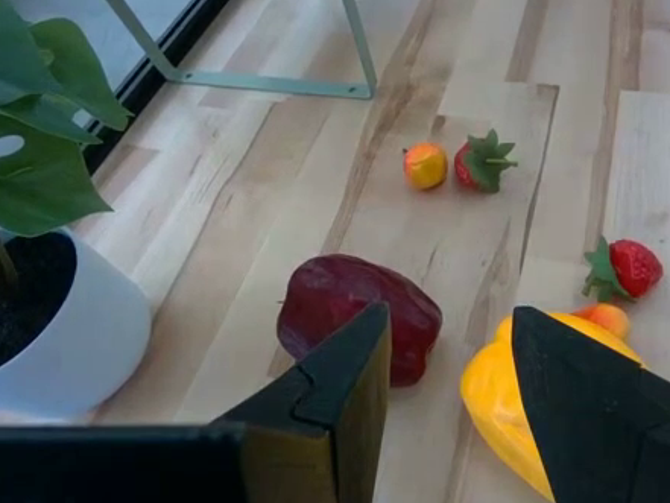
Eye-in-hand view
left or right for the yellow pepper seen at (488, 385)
Right.
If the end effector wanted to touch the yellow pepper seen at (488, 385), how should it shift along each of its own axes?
2.4 cm right, 7.4 cm down and 7.8 cm forward.
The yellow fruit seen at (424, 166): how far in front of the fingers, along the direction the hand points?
22.6 cm.
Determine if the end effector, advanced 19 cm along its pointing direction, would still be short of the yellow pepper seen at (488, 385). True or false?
False.
